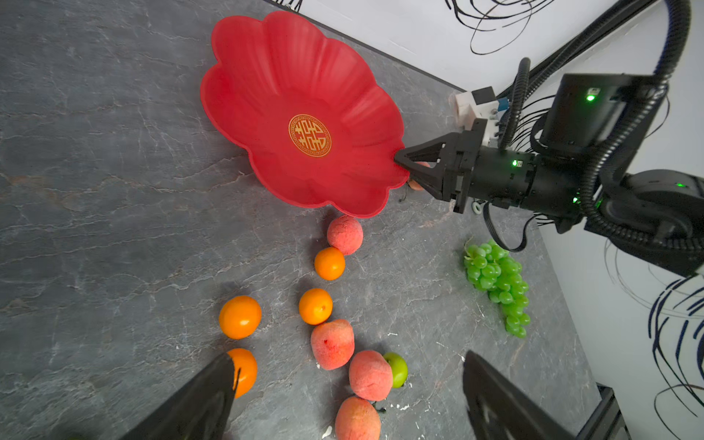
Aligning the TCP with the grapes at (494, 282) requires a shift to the right.
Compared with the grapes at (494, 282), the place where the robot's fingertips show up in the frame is lower.
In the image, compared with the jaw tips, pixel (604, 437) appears lower.
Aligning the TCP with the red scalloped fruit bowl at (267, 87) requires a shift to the left.
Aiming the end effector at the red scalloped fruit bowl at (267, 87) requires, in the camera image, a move up.
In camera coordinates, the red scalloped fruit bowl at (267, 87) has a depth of 30.1 cm.
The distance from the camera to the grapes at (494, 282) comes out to 40.3 cm.
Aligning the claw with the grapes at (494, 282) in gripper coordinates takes 23.9 cm right and 17.6 cm down.
